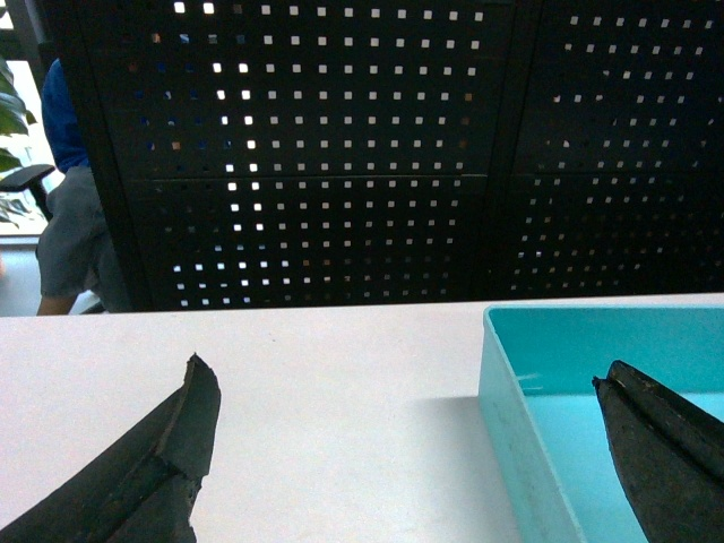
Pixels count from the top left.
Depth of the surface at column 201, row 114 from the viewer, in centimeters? 65.6
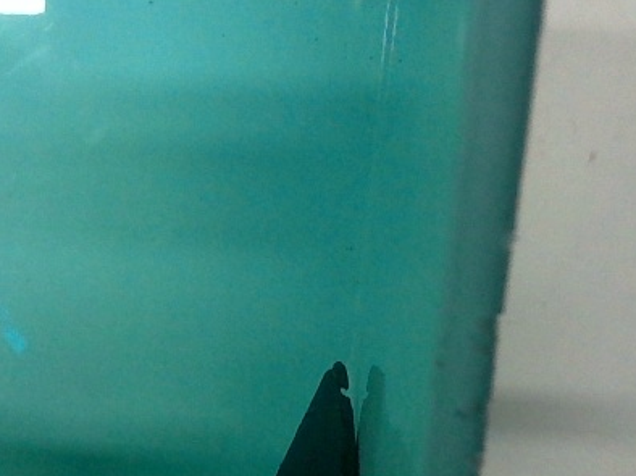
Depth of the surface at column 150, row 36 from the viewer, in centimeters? 13.8
